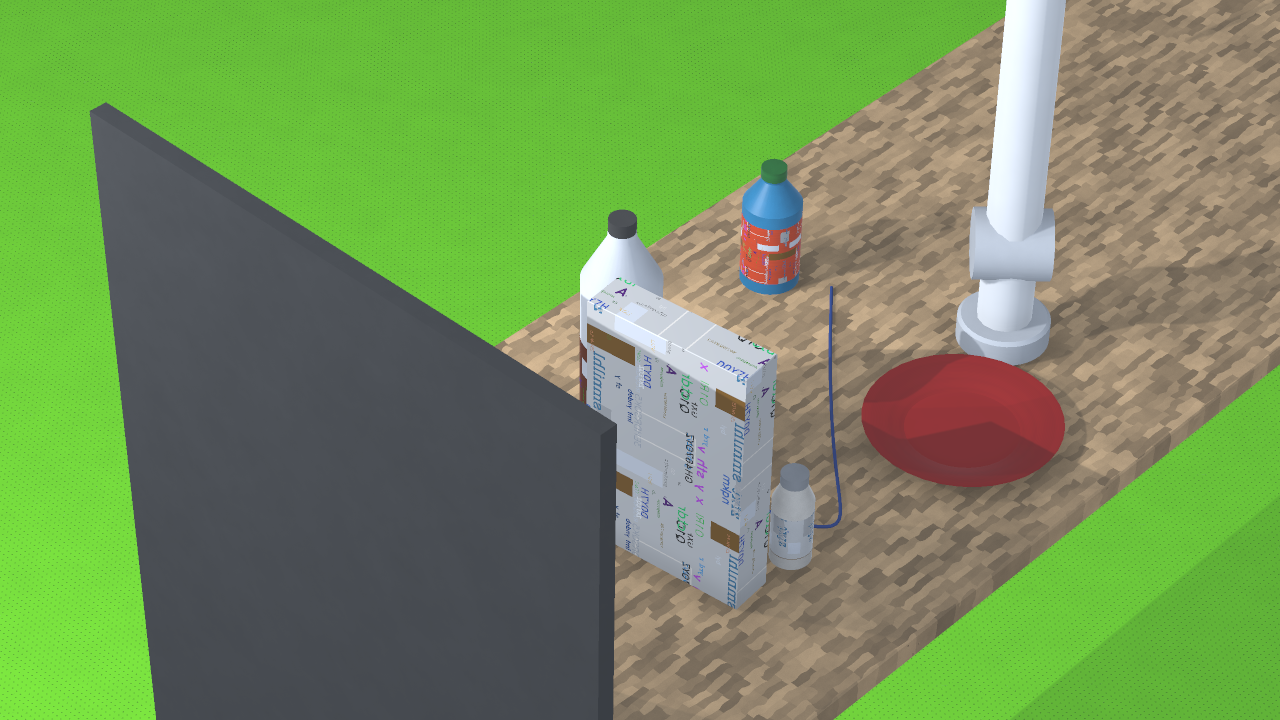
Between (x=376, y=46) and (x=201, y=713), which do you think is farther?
(x=376, y=46)

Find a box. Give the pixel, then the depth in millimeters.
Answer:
[685, 438], 3457 millimeters

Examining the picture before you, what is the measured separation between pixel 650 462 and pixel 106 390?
187.0 cm

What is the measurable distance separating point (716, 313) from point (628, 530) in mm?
414

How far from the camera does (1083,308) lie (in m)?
3.94

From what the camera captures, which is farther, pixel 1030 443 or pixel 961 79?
pixel 961 79

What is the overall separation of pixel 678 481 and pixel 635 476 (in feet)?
0.20

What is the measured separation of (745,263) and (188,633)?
2.625 ft

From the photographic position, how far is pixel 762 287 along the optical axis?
12.950 ft

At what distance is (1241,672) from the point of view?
15.632ft

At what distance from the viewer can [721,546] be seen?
3.51 meters

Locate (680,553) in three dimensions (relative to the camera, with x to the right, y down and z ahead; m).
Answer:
(0.042, 0.201, 3.561)

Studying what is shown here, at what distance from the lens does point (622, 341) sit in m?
3.44

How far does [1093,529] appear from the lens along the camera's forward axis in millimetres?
4986

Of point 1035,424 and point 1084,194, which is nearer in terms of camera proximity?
point 1035,424

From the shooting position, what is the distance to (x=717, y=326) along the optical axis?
3414 millimetres

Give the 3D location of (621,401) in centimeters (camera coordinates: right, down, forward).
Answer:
(-1.9, 4.2, 349.2)

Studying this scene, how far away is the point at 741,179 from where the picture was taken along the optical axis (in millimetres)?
5625
